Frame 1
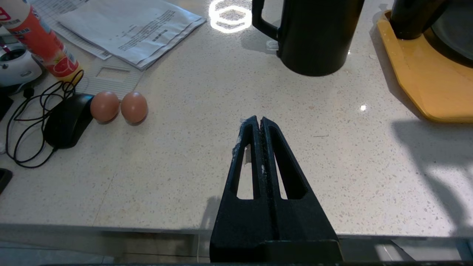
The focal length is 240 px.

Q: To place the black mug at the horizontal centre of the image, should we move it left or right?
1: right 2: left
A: 2
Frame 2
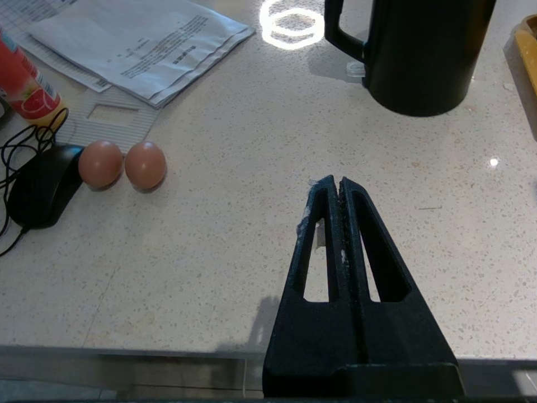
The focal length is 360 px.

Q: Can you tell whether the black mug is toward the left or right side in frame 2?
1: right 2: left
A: 1
